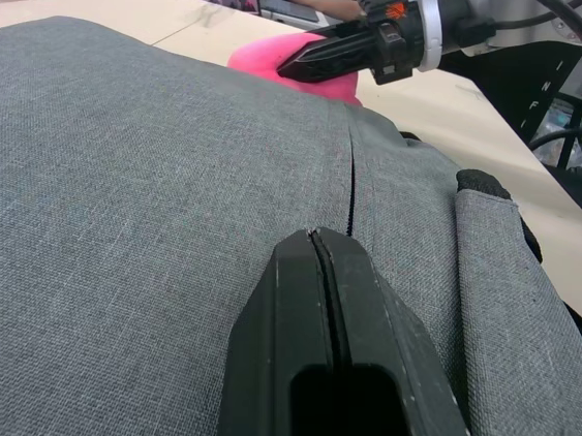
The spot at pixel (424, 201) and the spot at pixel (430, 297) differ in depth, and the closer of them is the spot at pixel (430, 297).
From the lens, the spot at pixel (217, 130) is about 5.6 inches away.
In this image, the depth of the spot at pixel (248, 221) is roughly 4.4 inches.
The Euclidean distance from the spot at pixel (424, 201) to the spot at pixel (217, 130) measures 3.0 inches.
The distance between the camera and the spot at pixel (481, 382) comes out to 3.2 inches.
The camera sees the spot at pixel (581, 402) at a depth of 3.4 inches.
